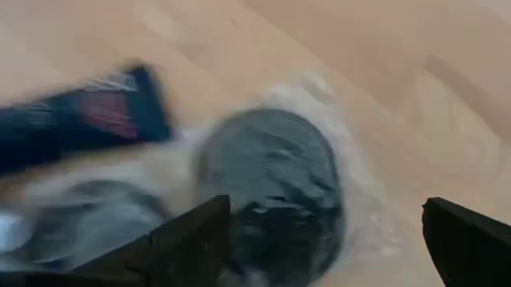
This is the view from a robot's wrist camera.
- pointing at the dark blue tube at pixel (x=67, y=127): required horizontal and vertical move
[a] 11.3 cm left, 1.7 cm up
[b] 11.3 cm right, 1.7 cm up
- [a] 11.3 cm left, 1.7 cm up
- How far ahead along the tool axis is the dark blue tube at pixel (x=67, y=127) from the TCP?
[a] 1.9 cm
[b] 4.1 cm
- [b] 4.1 cm
